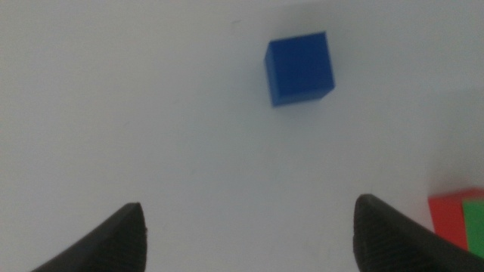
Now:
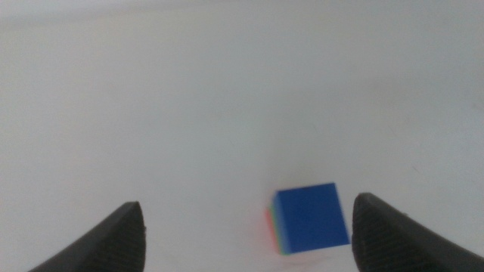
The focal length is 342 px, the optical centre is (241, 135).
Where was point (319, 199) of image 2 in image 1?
moved
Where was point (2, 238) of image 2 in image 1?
hidden
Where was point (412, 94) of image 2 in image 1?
out of view
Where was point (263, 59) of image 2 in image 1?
out of view
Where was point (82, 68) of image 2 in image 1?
out of view
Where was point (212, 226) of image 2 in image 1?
hidden
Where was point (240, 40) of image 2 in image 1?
out of view
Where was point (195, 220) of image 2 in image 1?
hidden
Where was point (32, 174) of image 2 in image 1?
[157, 129]
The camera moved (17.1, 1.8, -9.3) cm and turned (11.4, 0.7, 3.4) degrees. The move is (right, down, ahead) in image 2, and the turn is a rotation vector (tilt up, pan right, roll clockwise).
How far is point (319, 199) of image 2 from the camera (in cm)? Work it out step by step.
In image 1: it moved, so can't triangulate
Depth: about 27.0 cm
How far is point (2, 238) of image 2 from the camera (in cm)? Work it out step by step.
In image 1: hidden, so can't triangulate
Depth: about 39.4 cm
